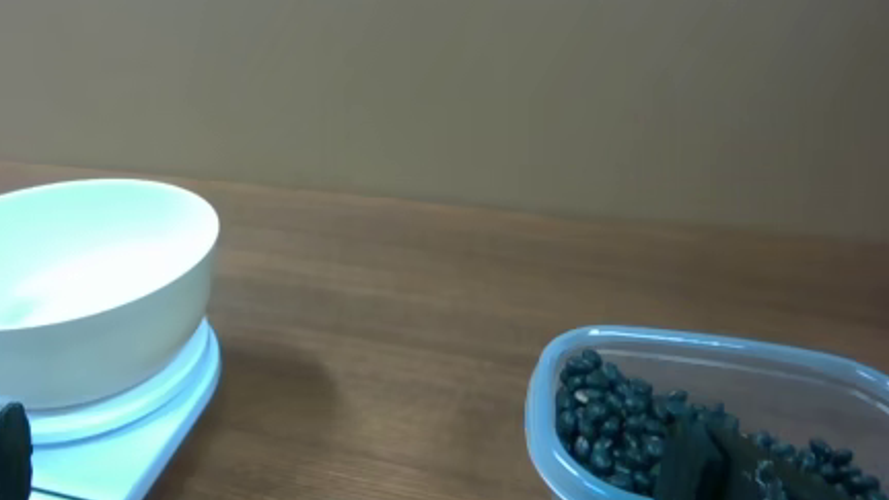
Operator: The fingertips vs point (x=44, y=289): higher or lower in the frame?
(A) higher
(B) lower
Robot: B
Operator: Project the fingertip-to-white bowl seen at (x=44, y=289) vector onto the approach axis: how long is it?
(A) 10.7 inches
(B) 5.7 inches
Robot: A
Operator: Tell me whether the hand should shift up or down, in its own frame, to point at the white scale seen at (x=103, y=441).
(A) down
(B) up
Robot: A
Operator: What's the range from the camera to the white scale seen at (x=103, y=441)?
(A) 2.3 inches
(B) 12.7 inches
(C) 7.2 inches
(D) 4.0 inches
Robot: B
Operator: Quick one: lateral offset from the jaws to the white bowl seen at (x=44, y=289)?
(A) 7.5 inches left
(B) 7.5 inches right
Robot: A
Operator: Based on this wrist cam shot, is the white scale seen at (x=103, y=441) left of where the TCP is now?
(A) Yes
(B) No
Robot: A
